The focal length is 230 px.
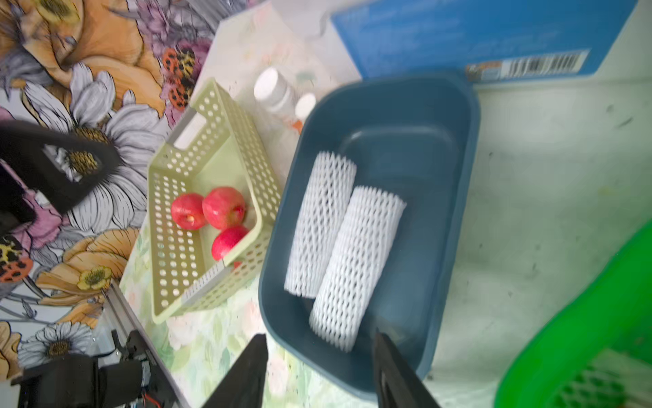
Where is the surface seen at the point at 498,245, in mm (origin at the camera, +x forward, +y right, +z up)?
(191, 150, -25)

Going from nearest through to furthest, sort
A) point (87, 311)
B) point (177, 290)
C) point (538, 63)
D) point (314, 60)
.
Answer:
1. point (538, 63)
2. point (177, 290)
3. point (314, 60)
4. point (87, 311)

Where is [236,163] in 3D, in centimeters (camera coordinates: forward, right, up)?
(41.8, -15.2, 8.5)

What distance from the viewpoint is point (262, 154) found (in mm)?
351

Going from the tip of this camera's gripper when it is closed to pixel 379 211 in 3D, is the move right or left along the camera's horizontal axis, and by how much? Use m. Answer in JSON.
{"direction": "right", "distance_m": 0.055}

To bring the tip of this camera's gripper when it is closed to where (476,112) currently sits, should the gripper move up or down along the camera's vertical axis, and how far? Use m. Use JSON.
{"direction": "up", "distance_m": 0.119}

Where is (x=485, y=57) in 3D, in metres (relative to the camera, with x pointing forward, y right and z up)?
(0.184, 0.134, 0.117)

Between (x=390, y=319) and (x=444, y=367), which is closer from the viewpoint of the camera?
(x=444, y=367)

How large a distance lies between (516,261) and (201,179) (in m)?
0.501

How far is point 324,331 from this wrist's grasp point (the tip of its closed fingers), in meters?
0.137

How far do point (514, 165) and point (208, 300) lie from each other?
0.364 m

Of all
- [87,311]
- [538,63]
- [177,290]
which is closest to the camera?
[538,63]

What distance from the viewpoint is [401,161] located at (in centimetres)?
25.2

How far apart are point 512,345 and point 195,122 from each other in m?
0.514

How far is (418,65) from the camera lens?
0.701 ft

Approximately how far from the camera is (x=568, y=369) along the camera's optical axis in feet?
0.315

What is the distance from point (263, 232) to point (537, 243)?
0.778 ft

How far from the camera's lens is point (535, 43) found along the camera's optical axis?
0.161 meters

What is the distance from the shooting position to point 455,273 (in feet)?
0.664

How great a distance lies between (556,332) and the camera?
9.8 cm

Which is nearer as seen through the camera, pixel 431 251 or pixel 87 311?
pixel 431 251

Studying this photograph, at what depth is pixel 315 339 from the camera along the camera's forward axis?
0.215 metres

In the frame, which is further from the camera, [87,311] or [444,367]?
[87,311]

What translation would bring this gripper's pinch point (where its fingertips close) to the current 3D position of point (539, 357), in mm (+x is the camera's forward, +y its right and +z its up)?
(4, 96, -8)

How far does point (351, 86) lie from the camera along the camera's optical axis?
9.35 inches

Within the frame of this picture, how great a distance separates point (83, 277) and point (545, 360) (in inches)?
31.65

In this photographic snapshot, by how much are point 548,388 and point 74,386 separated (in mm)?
507
